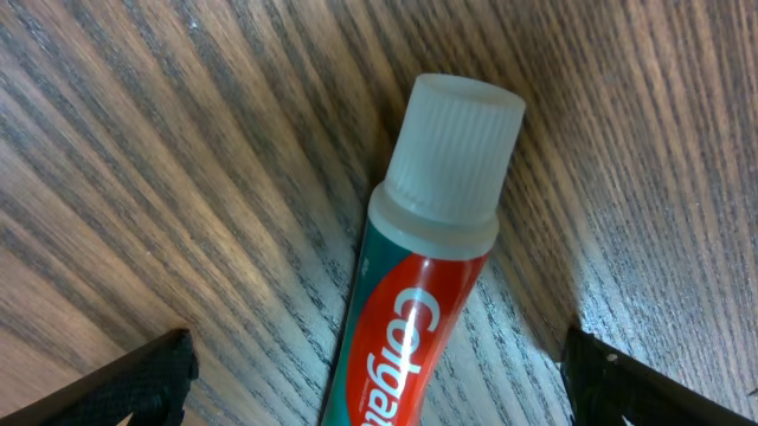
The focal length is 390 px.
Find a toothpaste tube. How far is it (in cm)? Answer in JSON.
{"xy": [430, 236], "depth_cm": 5.6}
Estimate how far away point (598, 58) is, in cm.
6.4
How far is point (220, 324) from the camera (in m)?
0.092
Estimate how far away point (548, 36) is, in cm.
6.2
